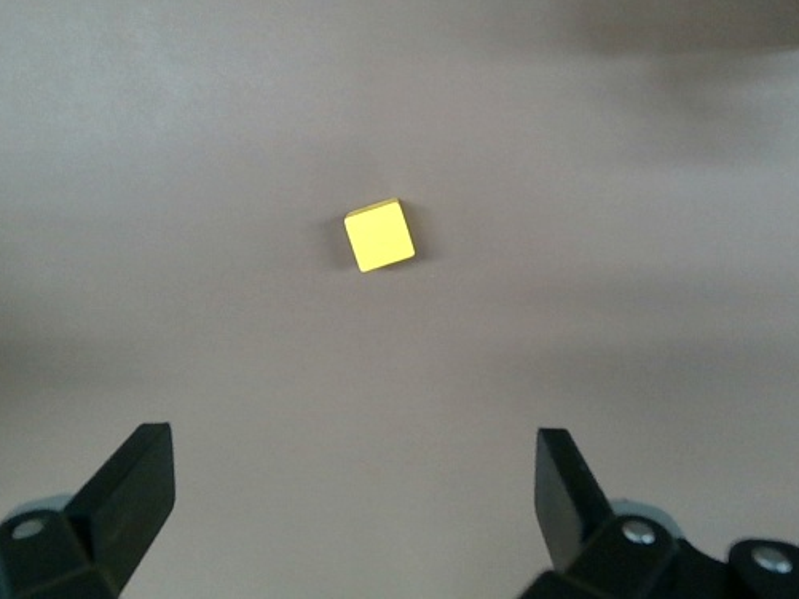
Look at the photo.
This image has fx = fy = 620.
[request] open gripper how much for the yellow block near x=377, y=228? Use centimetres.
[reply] Maybe 5.0 centimetres.
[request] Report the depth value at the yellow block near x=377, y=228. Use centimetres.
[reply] 52.7 centimetres, roughly.
